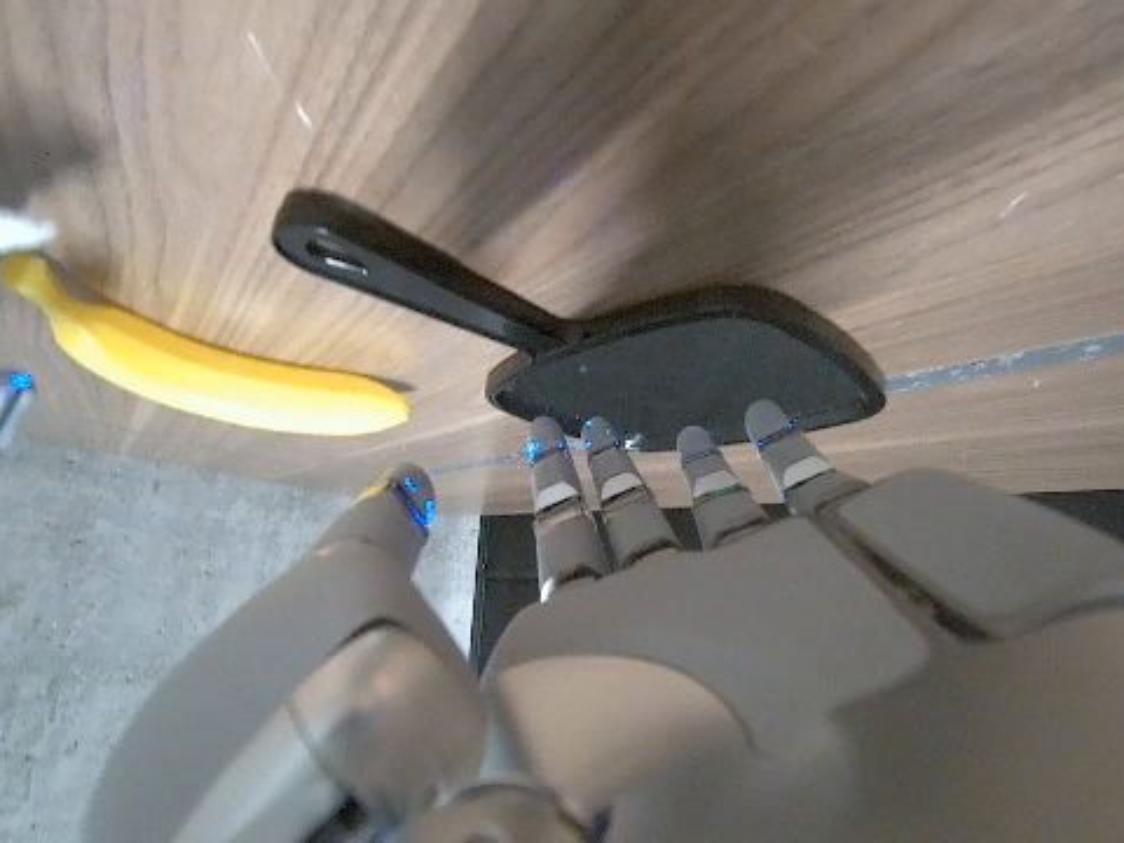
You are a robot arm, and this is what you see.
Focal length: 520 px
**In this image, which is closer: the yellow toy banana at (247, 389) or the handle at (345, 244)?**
The handle

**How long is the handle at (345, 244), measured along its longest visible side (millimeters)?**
About 113 millimeters

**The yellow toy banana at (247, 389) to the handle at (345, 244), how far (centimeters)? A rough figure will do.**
About 17 centimeters

